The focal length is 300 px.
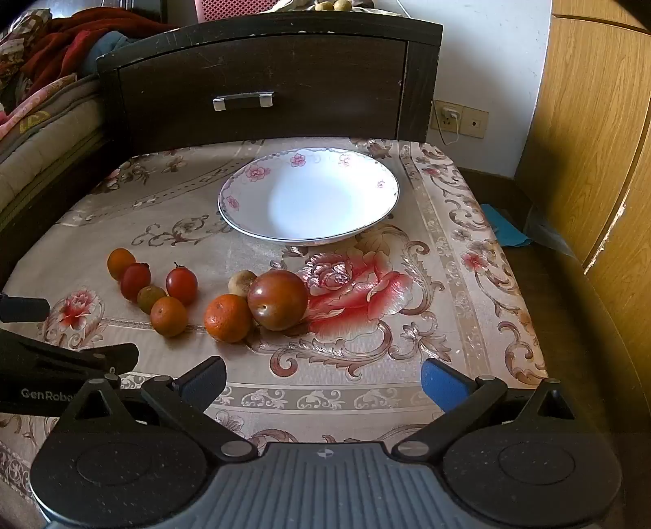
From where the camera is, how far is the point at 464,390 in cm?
9.2

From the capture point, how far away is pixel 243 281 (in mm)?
224

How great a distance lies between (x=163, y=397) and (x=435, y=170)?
416 mm

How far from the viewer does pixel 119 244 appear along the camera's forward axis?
11.45 inches

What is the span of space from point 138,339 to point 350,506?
0.766ft

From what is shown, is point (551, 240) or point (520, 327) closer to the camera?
point (520, 327)

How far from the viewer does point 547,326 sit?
54.1cm

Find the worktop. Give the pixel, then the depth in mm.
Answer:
(358, 366), 200 mm

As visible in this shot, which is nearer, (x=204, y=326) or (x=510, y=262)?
(x=204, y=326)

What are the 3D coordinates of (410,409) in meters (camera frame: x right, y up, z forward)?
(0.054, -0.078, 0.177)

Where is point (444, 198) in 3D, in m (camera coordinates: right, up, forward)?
(0.143, 0.108, 0.335)

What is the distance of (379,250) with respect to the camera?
10.86 inches

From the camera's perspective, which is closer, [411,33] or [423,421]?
[423,421]

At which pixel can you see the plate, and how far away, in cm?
(244,211), 30.0 cm

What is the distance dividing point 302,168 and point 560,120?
719 millimetres

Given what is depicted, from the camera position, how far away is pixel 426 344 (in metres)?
0.208

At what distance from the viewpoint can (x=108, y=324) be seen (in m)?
0.220

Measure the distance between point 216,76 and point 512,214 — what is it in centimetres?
91.8

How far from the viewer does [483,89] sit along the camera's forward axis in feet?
2.074
